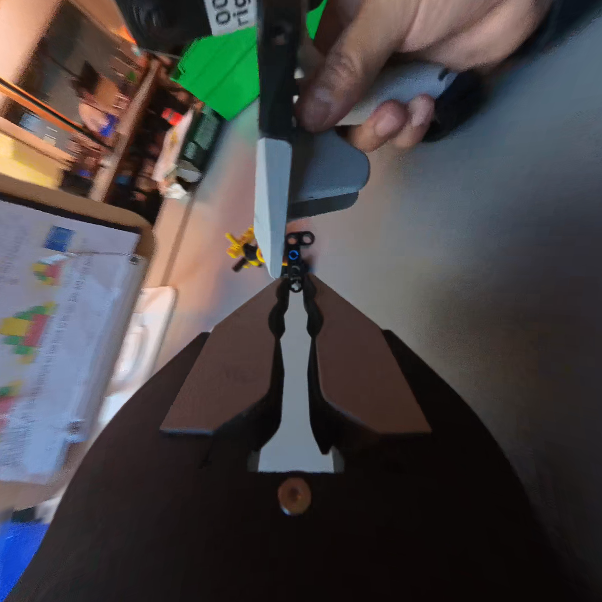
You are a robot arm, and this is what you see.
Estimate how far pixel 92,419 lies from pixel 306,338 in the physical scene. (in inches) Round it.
10 inches.
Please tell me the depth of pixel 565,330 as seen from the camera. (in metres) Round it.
0.11 metres.
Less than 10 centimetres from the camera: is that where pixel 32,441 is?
No.
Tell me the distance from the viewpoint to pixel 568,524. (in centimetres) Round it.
9 centimetres.
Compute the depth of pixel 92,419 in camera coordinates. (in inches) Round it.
11 inches.
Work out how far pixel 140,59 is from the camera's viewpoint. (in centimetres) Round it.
399 centimetres.
